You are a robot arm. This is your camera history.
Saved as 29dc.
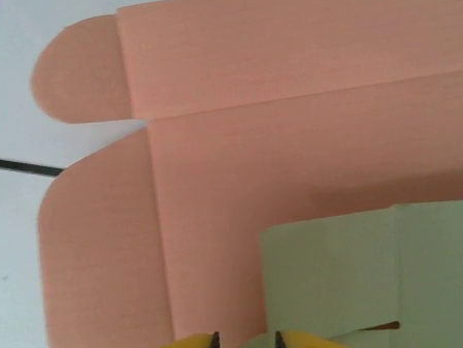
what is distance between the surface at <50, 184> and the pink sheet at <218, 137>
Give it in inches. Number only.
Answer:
2.7
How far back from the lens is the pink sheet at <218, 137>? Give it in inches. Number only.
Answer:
6.2
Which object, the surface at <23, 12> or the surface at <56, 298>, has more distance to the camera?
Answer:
surface at <23, 12>
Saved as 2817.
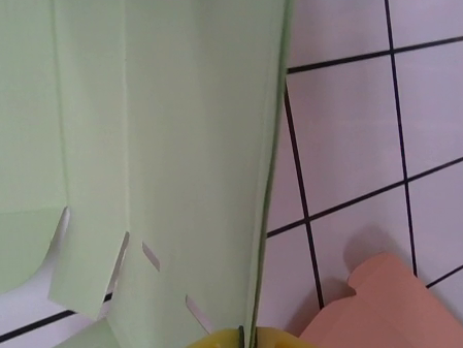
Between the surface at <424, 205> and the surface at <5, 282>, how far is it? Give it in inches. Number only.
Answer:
12.0
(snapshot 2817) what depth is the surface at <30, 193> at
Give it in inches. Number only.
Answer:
7.7
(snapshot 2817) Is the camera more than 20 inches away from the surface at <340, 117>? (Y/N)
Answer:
N
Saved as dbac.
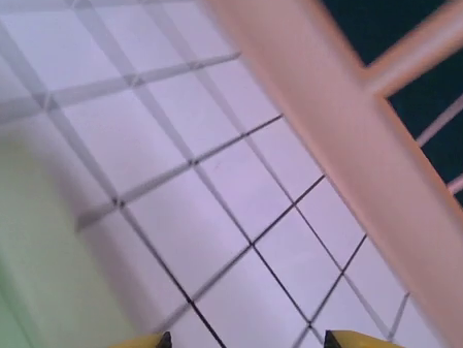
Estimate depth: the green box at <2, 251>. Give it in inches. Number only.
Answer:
6.1
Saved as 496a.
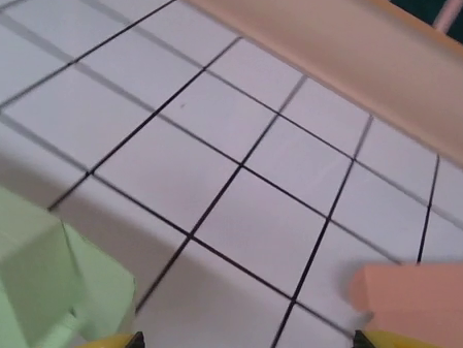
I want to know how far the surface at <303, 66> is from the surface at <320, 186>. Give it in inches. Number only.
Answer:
8.3
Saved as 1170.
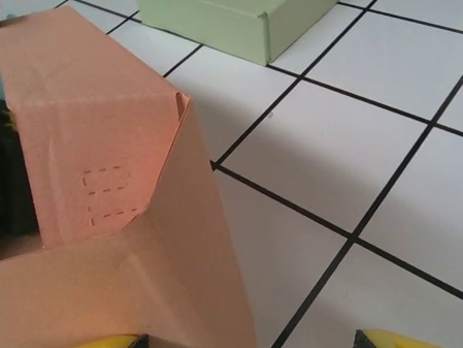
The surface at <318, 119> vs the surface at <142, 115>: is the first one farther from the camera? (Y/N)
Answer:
Y
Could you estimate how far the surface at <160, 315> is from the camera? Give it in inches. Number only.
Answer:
3.3
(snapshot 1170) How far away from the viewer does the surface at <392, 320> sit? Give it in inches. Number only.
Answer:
7.3
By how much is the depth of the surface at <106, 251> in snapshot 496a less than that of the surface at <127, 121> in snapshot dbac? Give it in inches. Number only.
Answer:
3.0
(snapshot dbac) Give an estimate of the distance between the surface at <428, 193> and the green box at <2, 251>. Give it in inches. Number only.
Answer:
20.0
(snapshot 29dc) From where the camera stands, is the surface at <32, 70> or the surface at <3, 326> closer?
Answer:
surface at <3, 326>
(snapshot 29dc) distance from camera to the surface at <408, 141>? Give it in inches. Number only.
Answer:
5.9
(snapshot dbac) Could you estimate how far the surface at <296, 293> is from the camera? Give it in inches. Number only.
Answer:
16.1
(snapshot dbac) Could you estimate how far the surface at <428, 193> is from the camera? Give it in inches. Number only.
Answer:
20.7
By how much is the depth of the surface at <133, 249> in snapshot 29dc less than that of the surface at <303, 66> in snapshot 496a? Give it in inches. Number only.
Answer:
16.2
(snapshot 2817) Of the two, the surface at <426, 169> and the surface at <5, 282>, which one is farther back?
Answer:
surface at <426, 169>
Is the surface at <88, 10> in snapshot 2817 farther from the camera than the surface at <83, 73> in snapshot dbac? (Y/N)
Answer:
N
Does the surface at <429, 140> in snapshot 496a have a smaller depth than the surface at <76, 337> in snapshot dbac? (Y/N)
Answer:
N
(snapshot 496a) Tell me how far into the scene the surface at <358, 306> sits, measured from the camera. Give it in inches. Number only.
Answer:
13.3
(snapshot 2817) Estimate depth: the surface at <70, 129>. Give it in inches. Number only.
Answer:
7.8
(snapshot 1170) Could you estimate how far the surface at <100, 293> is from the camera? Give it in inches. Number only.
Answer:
3.1
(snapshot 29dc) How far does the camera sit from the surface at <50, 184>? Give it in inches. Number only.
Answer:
6.2
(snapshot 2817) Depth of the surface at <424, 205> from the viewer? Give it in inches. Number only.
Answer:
13.2
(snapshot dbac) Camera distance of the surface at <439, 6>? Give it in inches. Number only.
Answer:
18.1
